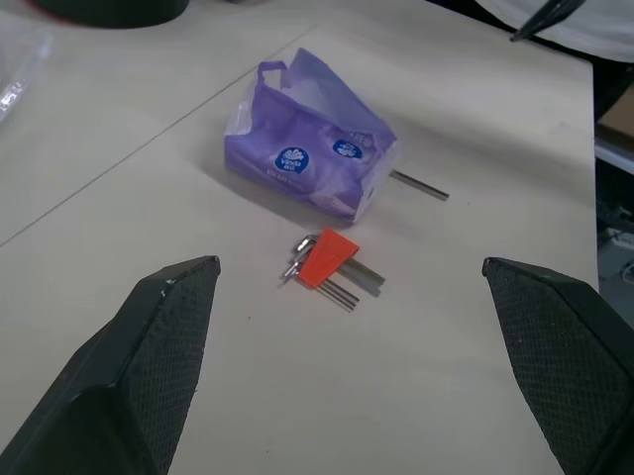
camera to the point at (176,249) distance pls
26.8 centimeters
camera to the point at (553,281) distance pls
7.8 centimeters
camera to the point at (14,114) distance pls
31.6 centimeters
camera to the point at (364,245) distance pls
29.8 centimeters
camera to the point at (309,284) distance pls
26.7 centimeters
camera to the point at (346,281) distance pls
27.5 centimeters
